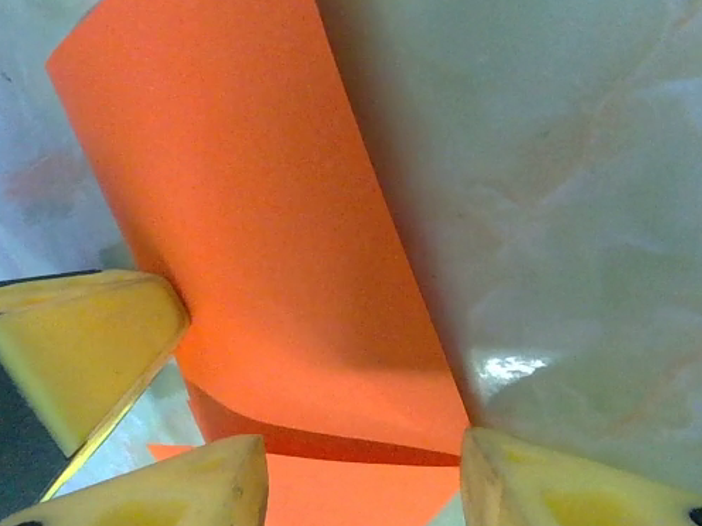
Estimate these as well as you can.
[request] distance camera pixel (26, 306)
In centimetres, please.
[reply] 12.7 centimetres
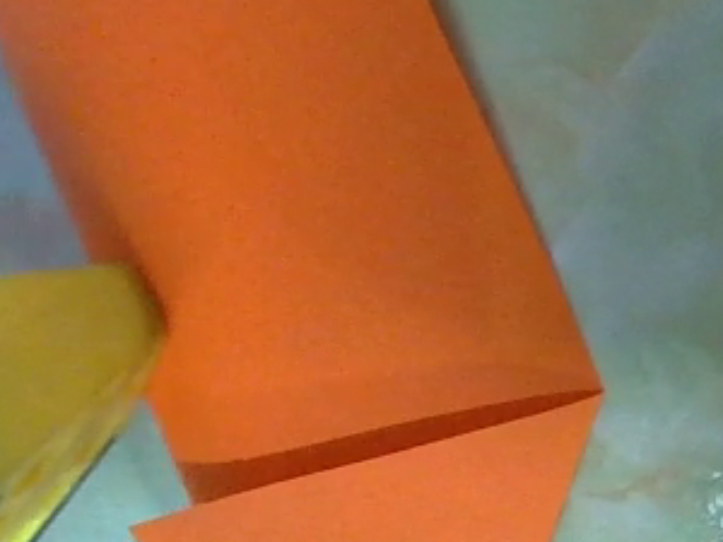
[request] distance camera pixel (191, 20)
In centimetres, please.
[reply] 13.3 centimetres
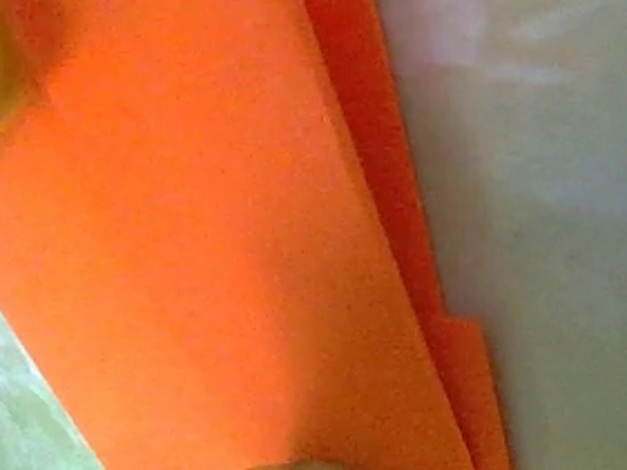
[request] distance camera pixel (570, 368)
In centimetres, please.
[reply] 6.8 centimetres
